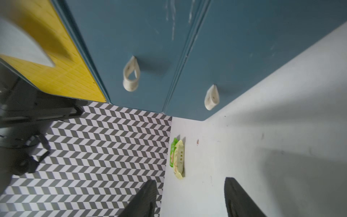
Along the gripper's pointing direction, would the cream packet located at 178,159 lie beyond a 9.4 inches advance?
no

